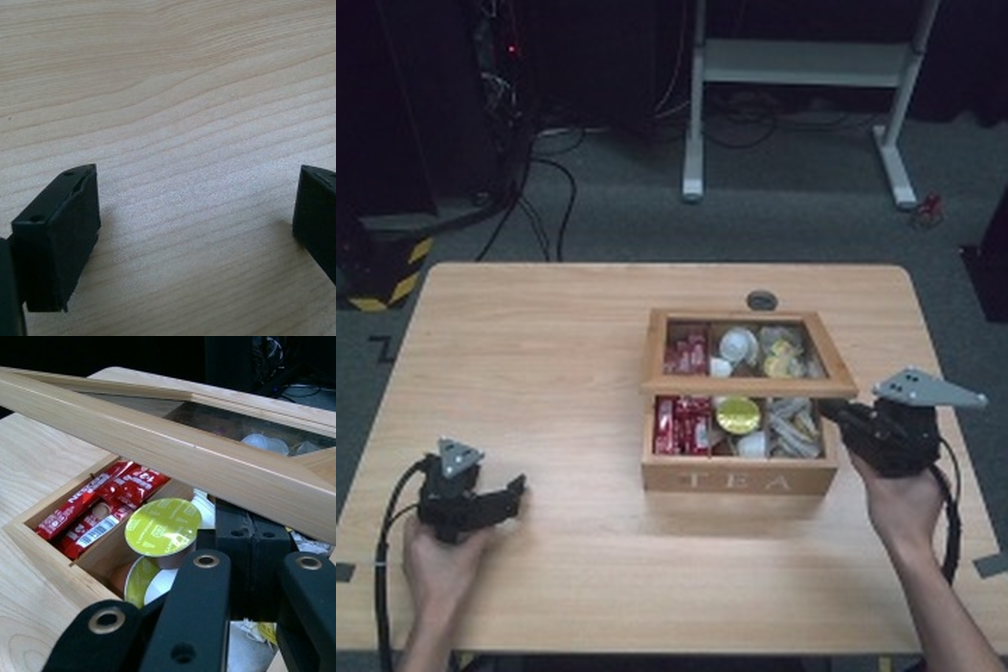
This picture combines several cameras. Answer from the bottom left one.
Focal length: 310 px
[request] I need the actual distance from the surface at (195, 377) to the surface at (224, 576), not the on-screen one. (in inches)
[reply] 68.1 in
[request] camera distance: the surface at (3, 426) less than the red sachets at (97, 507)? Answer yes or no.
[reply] No
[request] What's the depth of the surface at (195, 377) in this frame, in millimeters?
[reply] 1640 mm
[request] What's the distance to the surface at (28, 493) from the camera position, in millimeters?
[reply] 413 mm
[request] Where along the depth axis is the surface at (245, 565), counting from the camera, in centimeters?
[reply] 7.9 cm
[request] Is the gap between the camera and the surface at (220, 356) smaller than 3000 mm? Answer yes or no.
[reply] Yes
